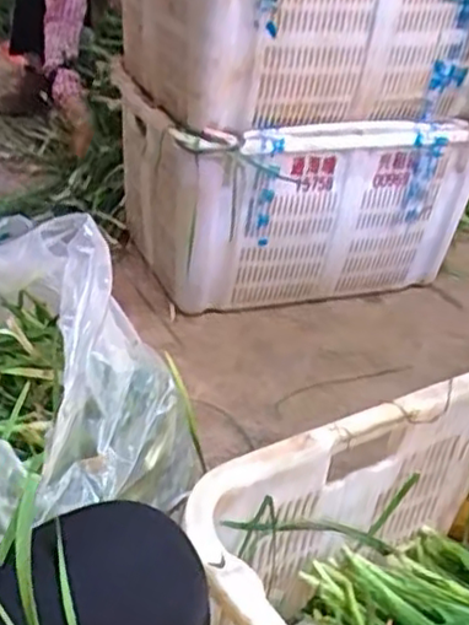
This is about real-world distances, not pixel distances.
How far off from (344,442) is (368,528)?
15.6cm

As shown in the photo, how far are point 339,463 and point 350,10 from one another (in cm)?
93.0

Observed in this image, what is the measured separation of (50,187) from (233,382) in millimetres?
871

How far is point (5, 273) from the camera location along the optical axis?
0.789 metres

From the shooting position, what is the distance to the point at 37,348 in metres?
0.783

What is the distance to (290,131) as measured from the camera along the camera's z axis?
56.11 inches

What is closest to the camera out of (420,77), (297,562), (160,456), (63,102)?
(160,456)

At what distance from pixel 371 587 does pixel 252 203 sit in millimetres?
873

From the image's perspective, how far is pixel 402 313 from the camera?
1774 millimetres

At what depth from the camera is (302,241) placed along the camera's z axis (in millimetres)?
1600

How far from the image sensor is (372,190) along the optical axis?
1.592 m

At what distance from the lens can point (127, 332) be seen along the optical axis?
0.725 meters

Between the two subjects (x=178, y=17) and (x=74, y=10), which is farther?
(x=74, y=10)

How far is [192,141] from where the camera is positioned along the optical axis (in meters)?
1.383

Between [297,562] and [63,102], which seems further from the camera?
[63,102]

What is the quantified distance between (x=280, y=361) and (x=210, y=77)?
0.511m

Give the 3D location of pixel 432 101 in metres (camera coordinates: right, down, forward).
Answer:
(0.369, -0.390, 1.554)

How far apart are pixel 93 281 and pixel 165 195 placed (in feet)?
2.800

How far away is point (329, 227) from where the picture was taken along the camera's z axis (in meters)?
1.621

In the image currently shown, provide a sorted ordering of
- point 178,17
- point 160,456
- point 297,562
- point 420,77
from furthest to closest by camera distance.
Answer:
1. point 420,77
2. point 178,17
3. point 297,562
4. point 160,456

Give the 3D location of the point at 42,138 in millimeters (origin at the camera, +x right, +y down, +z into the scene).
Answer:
(-584, -522, 2391)

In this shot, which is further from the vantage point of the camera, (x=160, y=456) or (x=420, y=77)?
(x=420, y=77)

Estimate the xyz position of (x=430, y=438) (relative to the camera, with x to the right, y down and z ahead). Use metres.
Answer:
(0.207, 0.135, 0.829)
